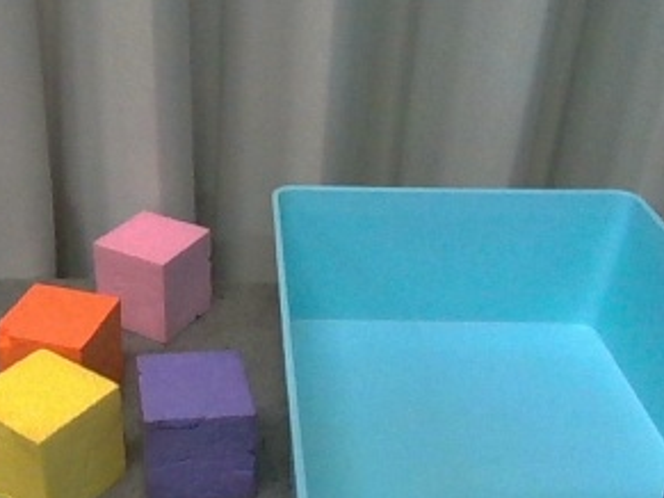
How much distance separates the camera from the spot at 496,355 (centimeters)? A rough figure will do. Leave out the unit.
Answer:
63
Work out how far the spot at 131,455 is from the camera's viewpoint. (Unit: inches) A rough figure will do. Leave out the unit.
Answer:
20
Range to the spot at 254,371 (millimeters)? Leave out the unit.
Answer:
596
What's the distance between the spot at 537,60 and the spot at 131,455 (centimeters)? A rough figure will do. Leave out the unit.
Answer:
39
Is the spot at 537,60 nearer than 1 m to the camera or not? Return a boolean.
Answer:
True
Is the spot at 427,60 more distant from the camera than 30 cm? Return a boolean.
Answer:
True
